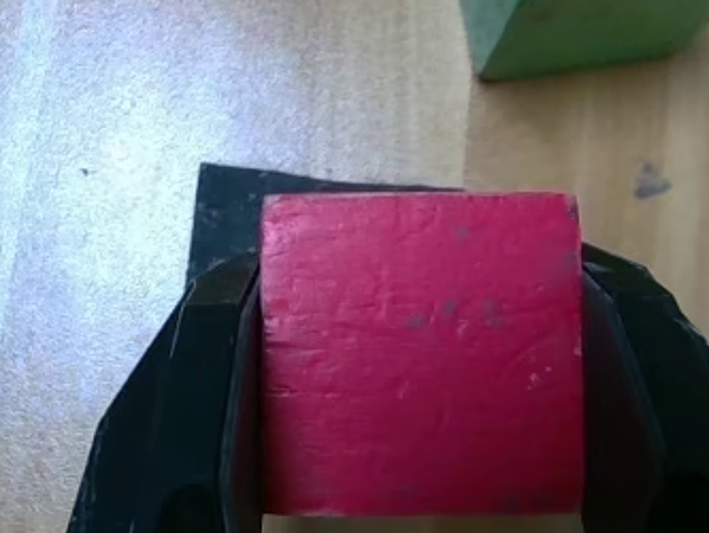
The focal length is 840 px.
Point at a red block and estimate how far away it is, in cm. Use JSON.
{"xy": [420, 310], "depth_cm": 10.5}
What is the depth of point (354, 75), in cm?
15.9
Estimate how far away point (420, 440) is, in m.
0.103
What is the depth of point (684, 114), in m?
0.159
